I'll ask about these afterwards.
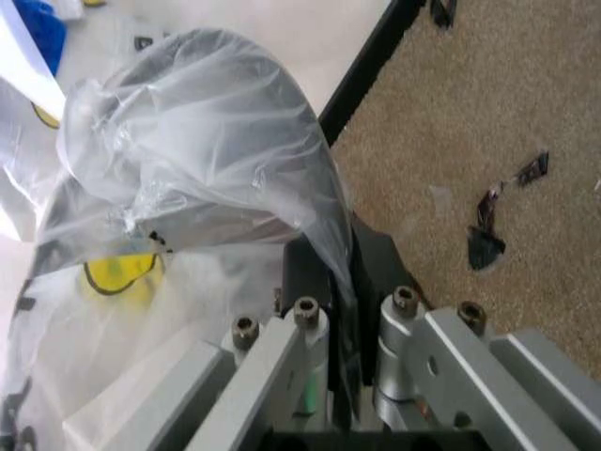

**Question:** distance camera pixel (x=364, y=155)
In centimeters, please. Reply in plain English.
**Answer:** The depth of pixel (x=364, y=155) is 48.4 cm.

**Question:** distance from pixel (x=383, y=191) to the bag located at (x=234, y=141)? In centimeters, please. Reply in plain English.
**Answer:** As the crow flies, pixel (x=383, y=191) to the bag located at (x=234, y=141) is 35.6 cm.

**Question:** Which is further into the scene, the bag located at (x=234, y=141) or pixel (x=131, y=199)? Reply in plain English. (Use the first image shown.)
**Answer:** Comparing the bag located at (x=234, y=141) with pixel (x=131, y=199), the object at greater depth is pixel (x=131, y=199).

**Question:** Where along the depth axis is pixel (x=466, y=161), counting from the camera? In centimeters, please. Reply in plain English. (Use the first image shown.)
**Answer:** Measured from the camera, pixel (x=466, y=161) is 37.5 cm away.

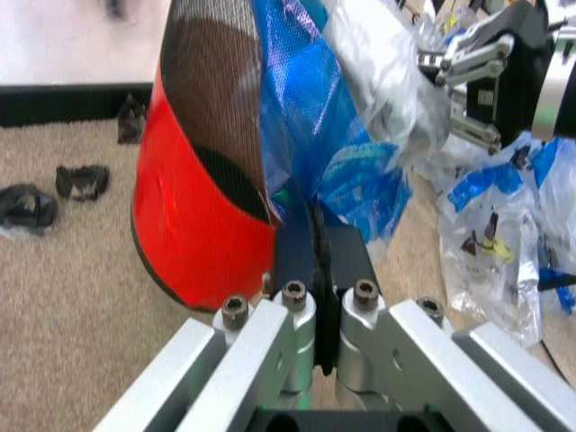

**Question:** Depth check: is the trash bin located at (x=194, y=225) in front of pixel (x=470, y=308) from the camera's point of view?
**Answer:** Yes

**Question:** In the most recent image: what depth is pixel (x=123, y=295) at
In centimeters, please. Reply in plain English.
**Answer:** From where the picture was taken, pixel (x=123, y=295) is about 37.5 cm away.

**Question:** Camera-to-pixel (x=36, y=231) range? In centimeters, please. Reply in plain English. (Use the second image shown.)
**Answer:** Pixel (x=36, y=231) is at a depth of 36.5 cm.

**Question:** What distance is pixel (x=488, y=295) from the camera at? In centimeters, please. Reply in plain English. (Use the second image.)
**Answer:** From where the picture was taken, pixel (x=488, y=295) is about 62.9 cm away.

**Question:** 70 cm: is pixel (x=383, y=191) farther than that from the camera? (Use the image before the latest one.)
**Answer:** No

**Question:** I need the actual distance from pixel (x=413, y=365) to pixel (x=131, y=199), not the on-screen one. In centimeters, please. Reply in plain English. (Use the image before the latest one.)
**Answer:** The actual distance between pixel (x=413, y=365) and pixel (x=131, y=199) is close to 14.1 cm.

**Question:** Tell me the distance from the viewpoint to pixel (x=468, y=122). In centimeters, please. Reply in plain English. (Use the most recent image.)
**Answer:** The depth of pixel (x=468, y=122) is 25.4 cm.

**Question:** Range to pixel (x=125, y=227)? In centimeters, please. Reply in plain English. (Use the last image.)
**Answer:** The z-distance from the camera to pixel (x=125, y=227) is 42.0 cm.

